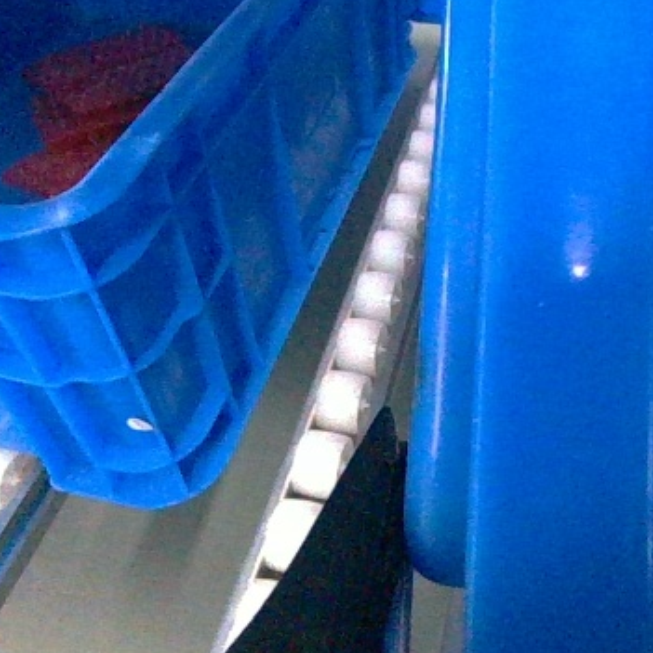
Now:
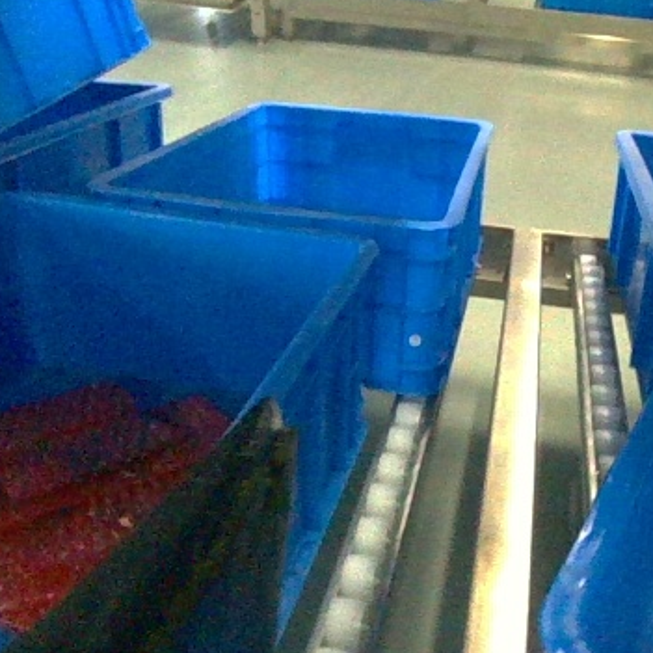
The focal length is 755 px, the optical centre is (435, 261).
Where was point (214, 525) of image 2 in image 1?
on the gripper
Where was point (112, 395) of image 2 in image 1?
[157, 32]
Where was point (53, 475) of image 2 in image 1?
[108, 95]
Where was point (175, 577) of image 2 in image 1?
on the gripper
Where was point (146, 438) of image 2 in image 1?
hidden
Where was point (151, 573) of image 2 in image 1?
on the gripper
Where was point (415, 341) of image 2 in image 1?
out of view
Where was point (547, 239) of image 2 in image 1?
out of view
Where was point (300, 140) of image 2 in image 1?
out of view
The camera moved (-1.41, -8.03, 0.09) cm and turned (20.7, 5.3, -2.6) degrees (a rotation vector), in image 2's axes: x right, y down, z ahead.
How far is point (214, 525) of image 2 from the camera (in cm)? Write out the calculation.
Match in image 1: it moves with the camera, so can't triangulate
Estimated depth ≈ 7.8 cm
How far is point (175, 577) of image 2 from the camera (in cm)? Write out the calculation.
Match in image 1: it moves with the camera, so can't triangulate
Estimated depth ≈ 7.1 cm
